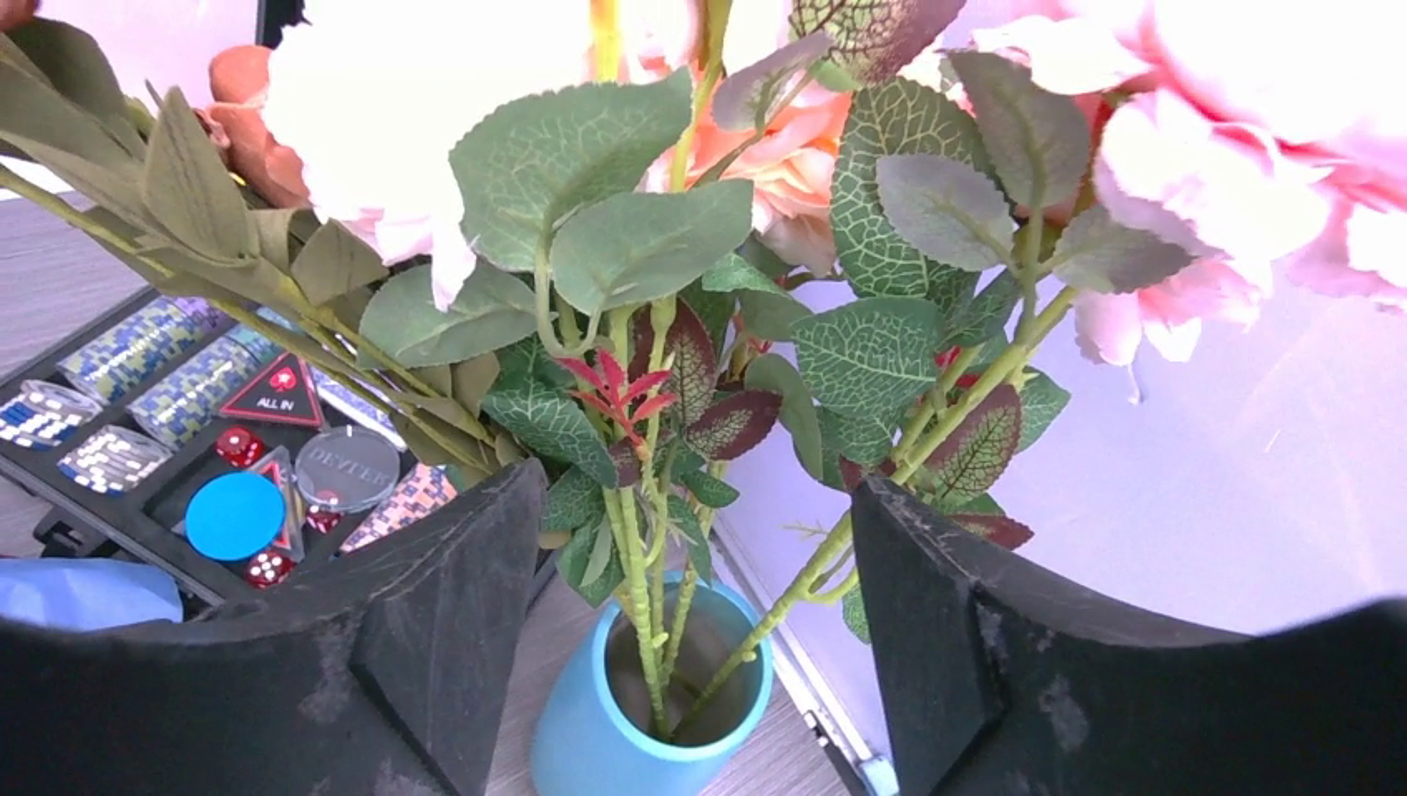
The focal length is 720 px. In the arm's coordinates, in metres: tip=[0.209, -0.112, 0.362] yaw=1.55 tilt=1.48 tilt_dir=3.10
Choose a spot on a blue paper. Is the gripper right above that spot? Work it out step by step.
Blue paper: at (60, 592)
Going straight down, the gripper lands at: (603, 661)
Offset right in the picture ≈ -0.265 m
Offset up in the picture ≈ 0.050 m
Picture right, in the arm's axes = (cos(yaw), sin(yaw)) = (cos(1.55), sin(1.55)) = (0.021, 1.000)
Picture up, in the arm's axes = (-sin(yaw), cos(yaw)) = (-1.000, 0.021)
Move = offset right × picture right + offset up × picture up = -0.265 × (0.021, 1.000) + 0.050 × (-1.000, 0.021) = (-0.056, -0.264) m
Goal = tip + move = (0.209, -0.112) + (-0.056, -0.264) = (0.153, -0.376) m
Length of the move = √((-0.056)² + (-0.264)²) = 0.270 m
Lined up (within 0.02 m)? 0.270 ≥ 0.02, so no
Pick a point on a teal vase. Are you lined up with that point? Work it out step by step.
Teal vase: at (598, 758)
Going straight down, the gripper lands at: (603, 661)
Offset right in the picture ≈ 0.005 m
Offset up in the picture ≈ -0.028 m
Picture right, in the arm's axes = (cos(yaw), sin(yaw)) = (cos(1.55), sin(1.55)) = (0.021, 1.000)
Picture up, in the arm's axes = (-sin(yaw), cos(yaw)) = (-1.000, 0.021)
Move = offset right × picture right + offset up × picture up = 0.005 × (0.021, 1.000) + (-0.028) × (-1.000, 0.021) = (0.028, 0.004) m
Goal = tip + move = (0.209, -0.112) + (0.028, 0.004) = (0.237, -0.108) m
Length of the move = √(0.028² + 0.004²) = 0.028 m
Lined up (within 0.02 m)? 0.028 ≥ 0.02, so no
